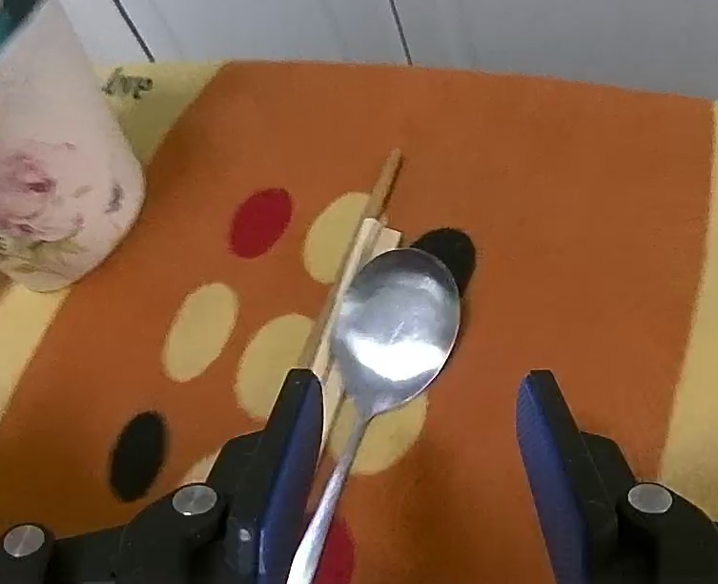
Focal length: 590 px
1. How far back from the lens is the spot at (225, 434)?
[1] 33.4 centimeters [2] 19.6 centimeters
[2]
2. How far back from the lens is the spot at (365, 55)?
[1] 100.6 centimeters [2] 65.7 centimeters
[2]
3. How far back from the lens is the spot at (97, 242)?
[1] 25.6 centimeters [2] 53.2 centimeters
[1]
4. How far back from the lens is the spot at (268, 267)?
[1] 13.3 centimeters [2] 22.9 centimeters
[2]
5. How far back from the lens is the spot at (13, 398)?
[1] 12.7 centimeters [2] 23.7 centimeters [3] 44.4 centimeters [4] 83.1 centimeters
[2]
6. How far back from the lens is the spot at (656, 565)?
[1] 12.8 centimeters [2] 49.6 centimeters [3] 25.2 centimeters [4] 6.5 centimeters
[4]
